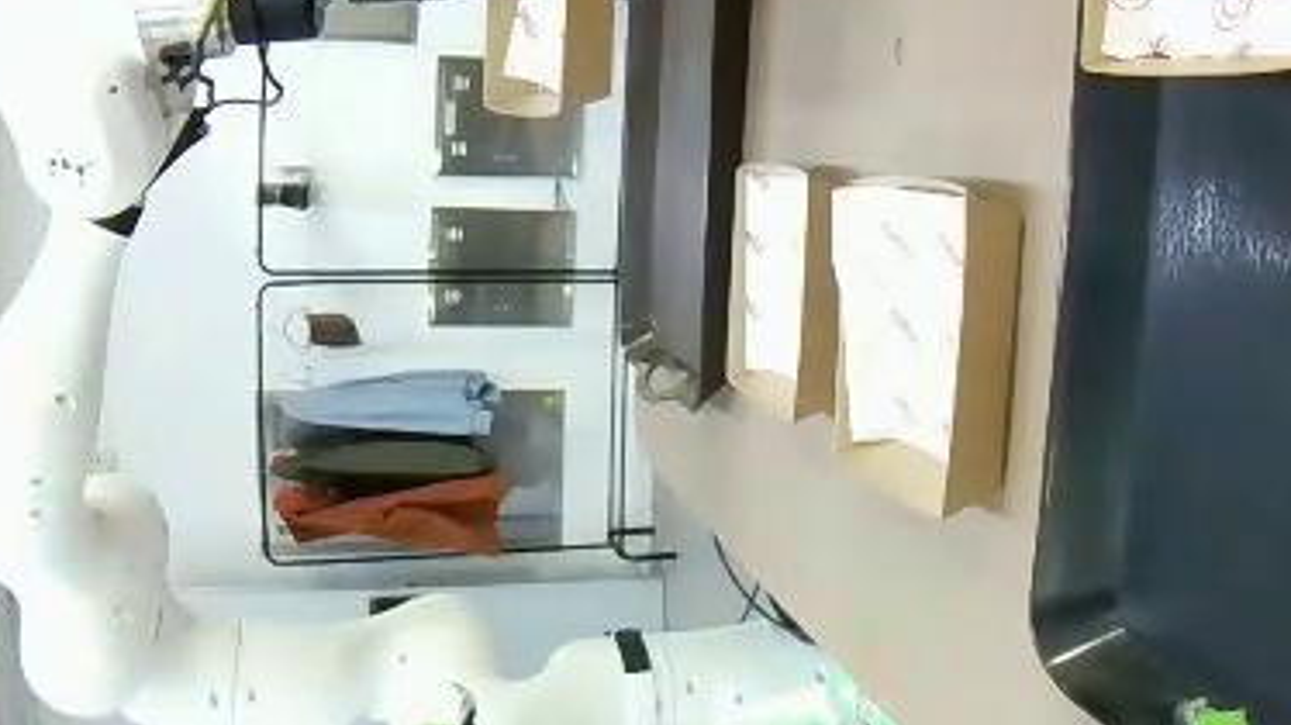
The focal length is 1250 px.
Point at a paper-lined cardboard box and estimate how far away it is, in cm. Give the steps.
Position in the image: (923, 250)
Opposite edges: (926, 181), (926, 512)
Size in the image = 512 - 181 = 331 px
Real size ~ 15.0 cm
Distance from the camera = focal length * real size / size in the image = 1250 * 15.0 / 331 = 56.6 cm
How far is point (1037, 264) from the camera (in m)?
0.509
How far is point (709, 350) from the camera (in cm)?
91.2
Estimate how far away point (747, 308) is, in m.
0.813
